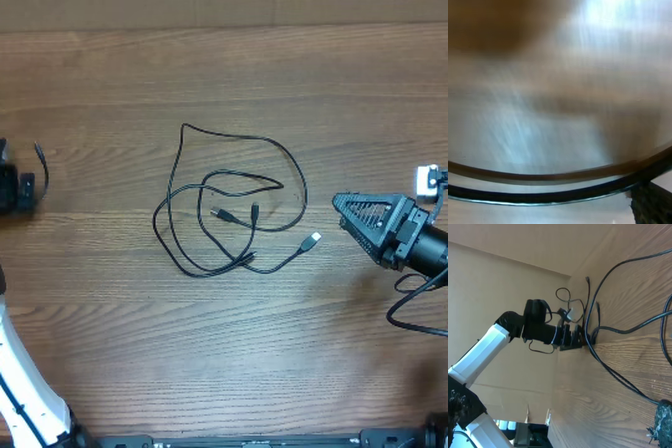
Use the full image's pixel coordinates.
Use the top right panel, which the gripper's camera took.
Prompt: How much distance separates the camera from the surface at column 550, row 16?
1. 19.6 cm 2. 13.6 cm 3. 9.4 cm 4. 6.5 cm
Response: 4. 6.5 cm

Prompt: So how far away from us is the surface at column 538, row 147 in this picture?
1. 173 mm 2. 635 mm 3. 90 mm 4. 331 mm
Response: 3. 90 mm

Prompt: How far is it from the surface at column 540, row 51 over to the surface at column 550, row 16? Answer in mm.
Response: 10 mm

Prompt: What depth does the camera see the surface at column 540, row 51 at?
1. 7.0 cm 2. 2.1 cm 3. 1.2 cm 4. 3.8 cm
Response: 1. 7.0 cm

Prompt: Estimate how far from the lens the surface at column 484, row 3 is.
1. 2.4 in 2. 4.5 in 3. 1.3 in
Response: 1. 2.4 in

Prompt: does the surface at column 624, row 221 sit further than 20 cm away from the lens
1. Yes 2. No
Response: 2. No

